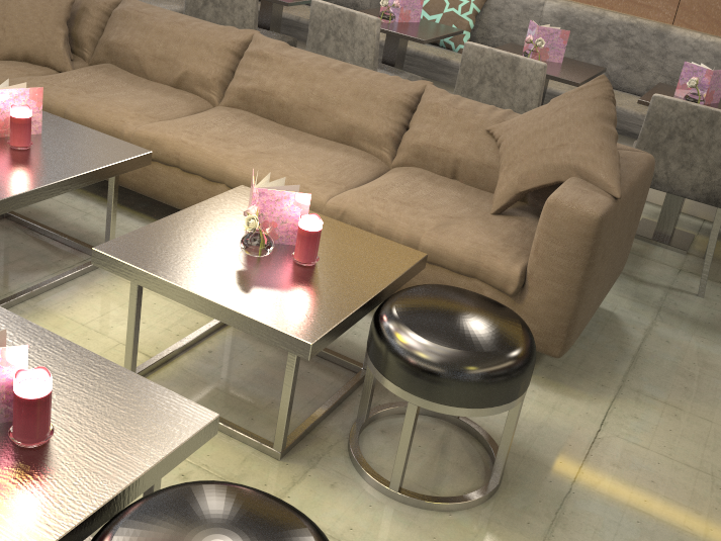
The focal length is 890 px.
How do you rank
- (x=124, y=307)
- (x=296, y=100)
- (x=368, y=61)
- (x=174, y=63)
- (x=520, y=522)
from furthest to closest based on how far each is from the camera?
(x=368, y=61) → (x=174, y=63) → (x=296, y=100) → (x=124, y=307) → (x=520, y=522)

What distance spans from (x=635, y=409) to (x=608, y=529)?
24.1 inches

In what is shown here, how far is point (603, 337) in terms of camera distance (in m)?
3.20

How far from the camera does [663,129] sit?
11.4ft

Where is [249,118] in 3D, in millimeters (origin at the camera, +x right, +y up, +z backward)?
(-434, 592, -3462)

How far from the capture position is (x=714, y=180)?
3.48 metres

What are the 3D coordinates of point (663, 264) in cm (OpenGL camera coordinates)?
(133, 3, -390)

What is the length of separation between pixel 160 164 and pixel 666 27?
2.84m

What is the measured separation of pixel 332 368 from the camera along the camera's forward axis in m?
2.73

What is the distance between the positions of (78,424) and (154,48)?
7.68ft

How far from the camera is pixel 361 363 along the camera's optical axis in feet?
8.98

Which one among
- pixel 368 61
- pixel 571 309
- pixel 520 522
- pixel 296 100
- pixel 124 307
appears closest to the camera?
pixel 520 522

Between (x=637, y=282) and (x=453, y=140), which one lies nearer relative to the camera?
(x=453, y=140)

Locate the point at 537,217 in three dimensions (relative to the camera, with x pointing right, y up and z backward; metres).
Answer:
(0.60, 0.18, -3.02)

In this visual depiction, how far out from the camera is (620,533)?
228 cm

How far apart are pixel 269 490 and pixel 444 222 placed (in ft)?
3.47

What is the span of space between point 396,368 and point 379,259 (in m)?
0.46

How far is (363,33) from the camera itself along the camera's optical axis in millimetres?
3946

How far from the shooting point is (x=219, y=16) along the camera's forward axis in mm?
4293

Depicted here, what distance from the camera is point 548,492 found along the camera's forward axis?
7.79 ft

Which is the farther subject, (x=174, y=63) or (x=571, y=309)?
(x=174, y=63)

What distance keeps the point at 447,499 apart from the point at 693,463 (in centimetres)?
82

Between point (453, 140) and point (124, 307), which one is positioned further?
point (453, 140)
